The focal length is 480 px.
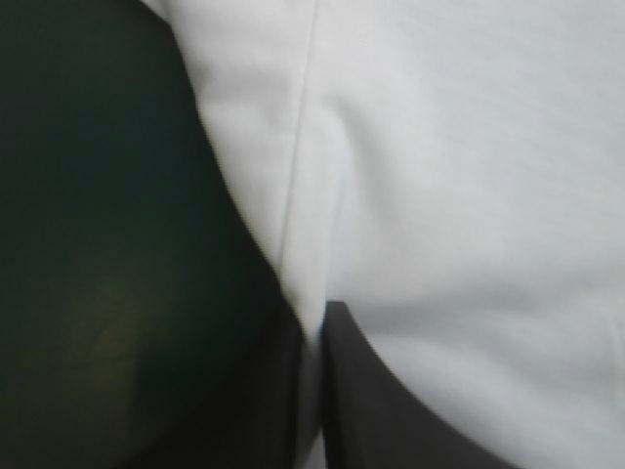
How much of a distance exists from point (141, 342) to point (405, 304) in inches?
2.61

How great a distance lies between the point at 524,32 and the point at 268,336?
0.331 feet

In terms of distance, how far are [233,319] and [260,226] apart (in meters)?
0.024

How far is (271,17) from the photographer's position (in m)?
0.122

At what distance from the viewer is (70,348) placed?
0.398 feet

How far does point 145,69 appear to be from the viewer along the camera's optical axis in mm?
127

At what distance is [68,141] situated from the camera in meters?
0.126

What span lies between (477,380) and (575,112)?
0.073 m

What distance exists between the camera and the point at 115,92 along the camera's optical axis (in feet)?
0.418

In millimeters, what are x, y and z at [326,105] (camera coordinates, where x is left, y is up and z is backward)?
(-4, 26, -121)

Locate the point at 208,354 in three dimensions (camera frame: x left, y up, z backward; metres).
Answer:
(0.025, -0.036, -0.121)

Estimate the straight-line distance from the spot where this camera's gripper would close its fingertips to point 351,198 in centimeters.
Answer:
3.6

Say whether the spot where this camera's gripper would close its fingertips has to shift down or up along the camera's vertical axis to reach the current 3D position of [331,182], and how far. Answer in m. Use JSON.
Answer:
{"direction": "up", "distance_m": 0.039}

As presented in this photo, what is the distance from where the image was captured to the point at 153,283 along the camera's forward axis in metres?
0.122

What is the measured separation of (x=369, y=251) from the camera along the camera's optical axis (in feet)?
0.394

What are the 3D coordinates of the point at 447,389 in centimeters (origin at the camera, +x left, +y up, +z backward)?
(-3.4, -4.3, -11.8)

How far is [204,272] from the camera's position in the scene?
122mm

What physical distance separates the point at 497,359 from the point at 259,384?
6.6 cm

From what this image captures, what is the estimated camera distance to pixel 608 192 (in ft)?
0.407

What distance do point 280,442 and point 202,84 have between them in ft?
0.290

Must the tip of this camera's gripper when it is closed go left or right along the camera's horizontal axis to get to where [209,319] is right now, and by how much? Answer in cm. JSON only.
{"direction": "left", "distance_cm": 2.7}

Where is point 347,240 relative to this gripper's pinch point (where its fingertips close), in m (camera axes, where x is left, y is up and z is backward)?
(-0.008, 0.024, 0.000)
